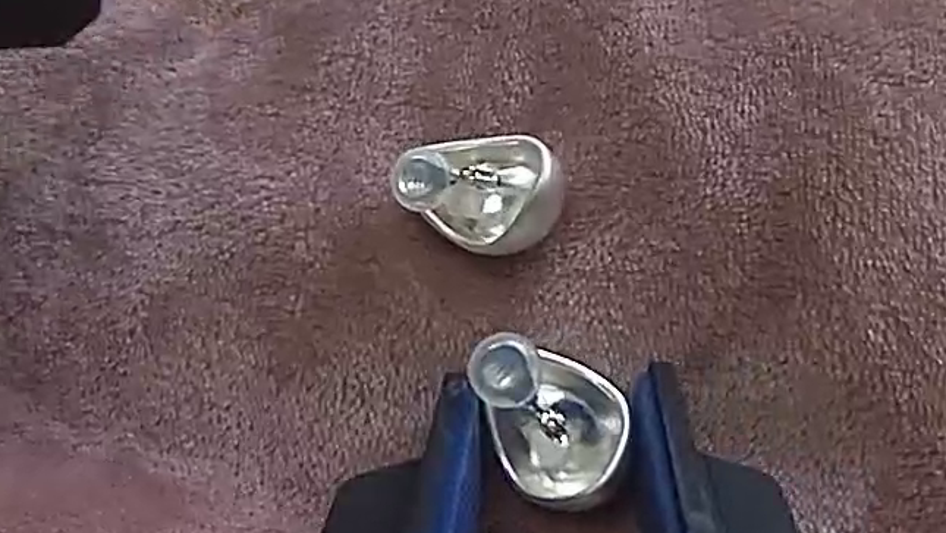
> the spot where the matching silver earring at (481, 193) is: what camera-relative move (left/right, up/down, forward/back) gets the silver shell-shaped earring at (565, 436) there?
(1) left: 12 millimeters, up: 31 millimeters, forward: 18 millimeters
(2) left: 12 millimeters, down: 31 millimeters, forward: 18 millimeters
1
> Based on the image, is the matching silver earring at (481, 193) less than 10 millimeters across?
(1) No
(2) Yes
1
